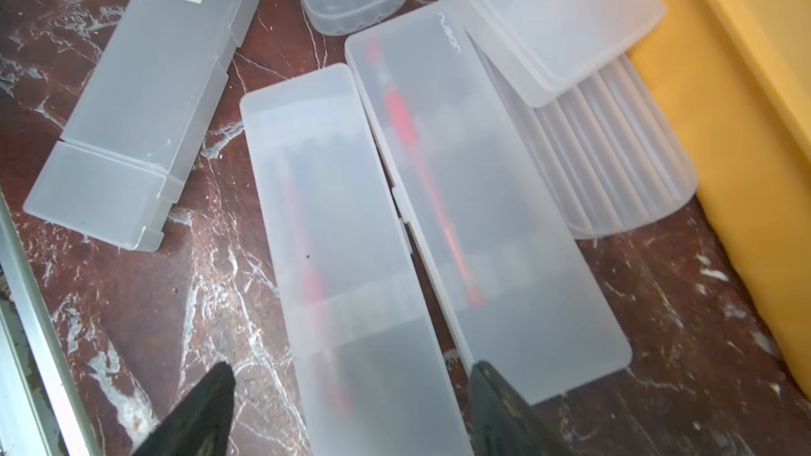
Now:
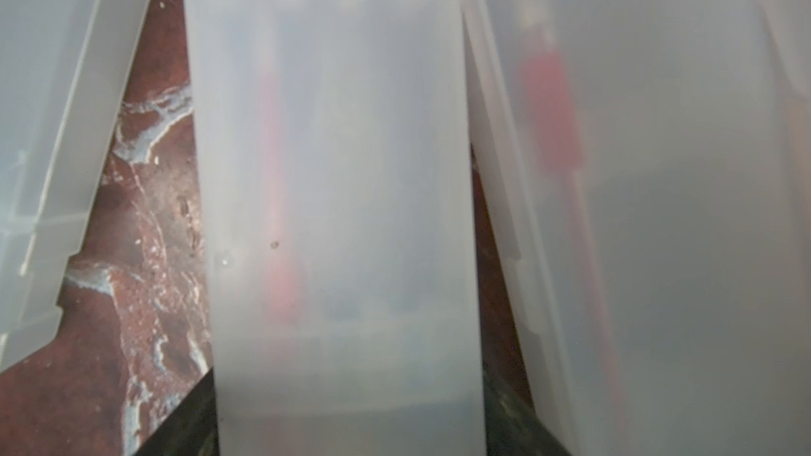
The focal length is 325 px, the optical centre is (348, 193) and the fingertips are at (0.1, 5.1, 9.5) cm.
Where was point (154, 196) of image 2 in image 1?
[217, 174]
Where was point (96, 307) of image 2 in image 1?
[181, 233]
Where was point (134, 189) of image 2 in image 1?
[208, 171]
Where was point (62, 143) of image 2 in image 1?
[183, 140]
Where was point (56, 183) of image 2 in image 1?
[177, 160]
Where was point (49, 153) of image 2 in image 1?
[178, 143]
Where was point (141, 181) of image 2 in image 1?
[212, 167]
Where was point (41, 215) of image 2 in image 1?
[169, 172]
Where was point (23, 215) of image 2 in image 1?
[164, 168]
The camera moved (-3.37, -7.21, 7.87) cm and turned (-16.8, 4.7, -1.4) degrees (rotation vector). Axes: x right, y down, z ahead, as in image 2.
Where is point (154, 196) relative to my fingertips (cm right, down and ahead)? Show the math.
Match in image 1: (217, 174)
Lens distortion: small
Corrected for the turn = (217, 174) rotated by (16.8, -4.7, 1.4) degrees = (176, 67)
Parallax in y = 67 - 196 = -129 px
Pixels from centre = 67 - 193 = -126 px
Depth = (focal length * move down - pixels from centre * move ahead) / parallax = (325 * (-7.21) - (-126) * 7.87) / (-129) = (-2343.25 - (-991.62)) / (-129) = -1351.63 / (-129) = 10.5 cm
Right of the camera = (x - centre x) * depth / focal length = (154 - 348) * 10.5 / 325 = -6.3 cm
Down from the camera = (y - centre y) * depth / focal length = (196 - 193) * 10.5 / 325 = 0.1 cm
Offset = (right, down, depth) - fingertips = (-6.3, 0.1, 10.5) - (0.1, 5.1, 9.5) = (-6.4, -5.0, 1.0) cm
Between the fingers? no
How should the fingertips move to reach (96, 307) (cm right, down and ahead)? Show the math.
Match in image 1: (181, 233)
Lens distortion: small
Corrected for the turn = (181, 233) rotated by (16.8, -4.7, 1.4) degrees = (144, 132)
Parallax in y = 132 - 307 = -175 px
Pixels from centre = 132 - 193 = -61 px
Depth = (focal length * move down - pixels from centre * move ahead) / parallax = (325 * (-7.21) - (-61) * 7.87) / (-175) = (-2343.25 - (-480.07)) / (-175) = -1863.18 / (-175) = 10.6 cm
Right of the camera: about -8.2 cm
Down from the camera: about 3.5 cm
Offset = (right, down, depth) - fingertips = (-8.2, 3.5, 10.6) - (0.1, 5.1, 9.5) = (-8.3, -1.6, 1.1) cm
Between the fingers? no
